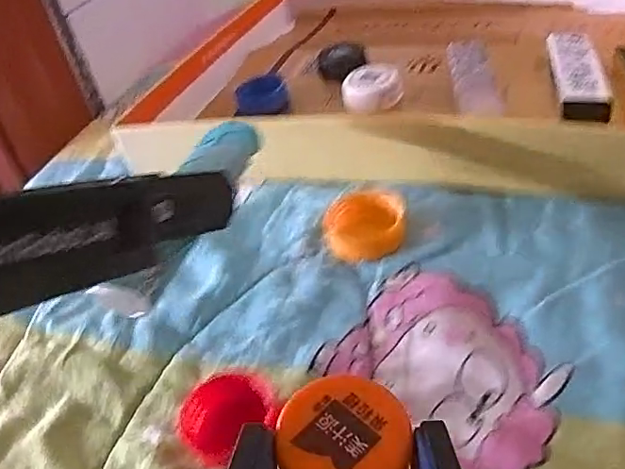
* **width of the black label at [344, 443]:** 1.4 centimeters
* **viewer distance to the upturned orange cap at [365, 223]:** 22.1 centimeters
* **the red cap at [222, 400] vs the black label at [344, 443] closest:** the black label
